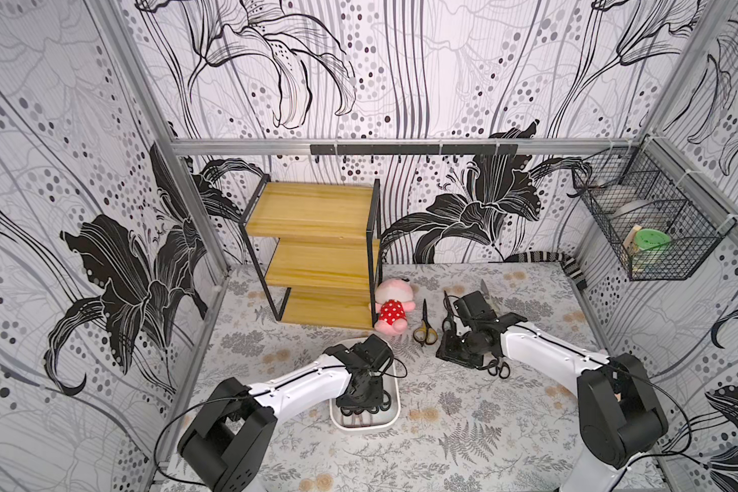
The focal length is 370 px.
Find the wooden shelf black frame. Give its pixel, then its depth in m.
(315, 248), 1.064 m
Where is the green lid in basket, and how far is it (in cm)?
(645, 238), 81.3 cm
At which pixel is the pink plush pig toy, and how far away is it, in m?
(394, 297), 1.079 m
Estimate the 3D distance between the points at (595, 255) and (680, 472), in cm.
62.9
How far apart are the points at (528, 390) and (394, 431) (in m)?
0.361
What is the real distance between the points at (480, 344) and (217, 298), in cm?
89.9
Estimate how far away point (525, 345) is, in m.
0.615
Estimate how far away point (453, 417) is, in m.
0.907
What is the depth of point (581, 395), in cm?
49.9
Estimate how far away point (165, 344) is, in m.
0.953
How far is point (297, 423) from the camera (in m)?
0.901
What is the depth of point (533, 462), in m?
0.837
